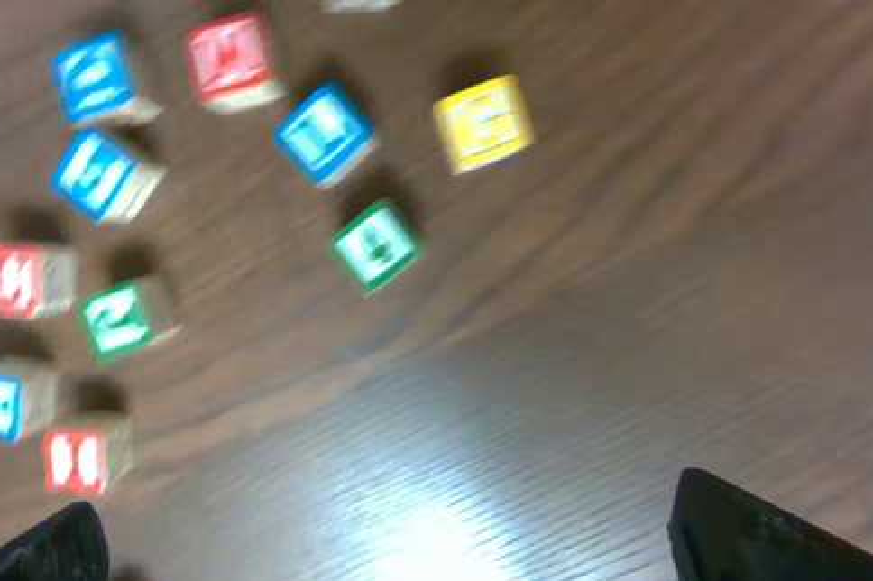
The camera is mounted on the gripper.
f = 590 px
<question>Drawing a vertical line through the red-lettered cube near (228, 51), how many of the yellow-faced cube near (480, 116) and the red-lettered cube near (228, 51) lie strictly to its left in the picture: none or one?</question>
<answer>none</answer>
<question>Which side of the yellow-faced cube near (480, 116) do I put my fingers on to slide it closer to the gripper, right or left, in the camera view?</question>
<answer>right</answer>
